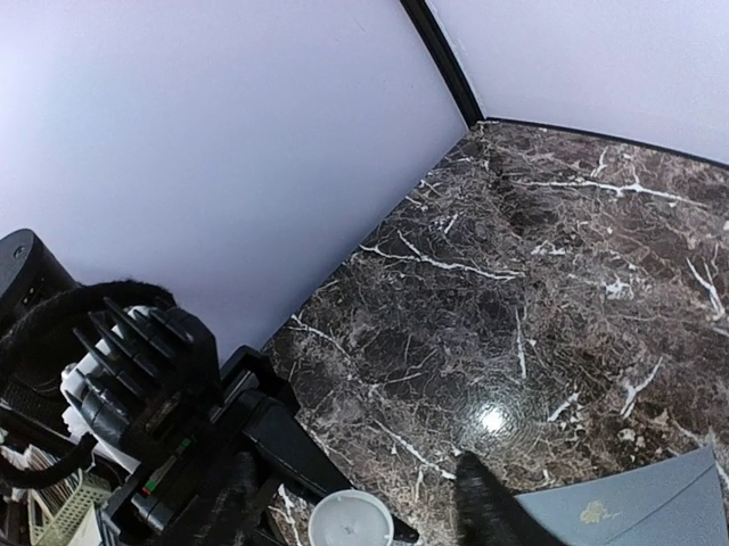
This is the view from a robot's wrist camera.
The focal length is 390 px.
**Say someone nudges the envelope straight toward the middle of the picture. Would it slide right or left?**
Left.

**To close the gap between the envelope and the small white cap seen at (350, 518) by moving only the small white cap seen at (350, 518), which way should the arm slide it in the image, left or right?**
Right.

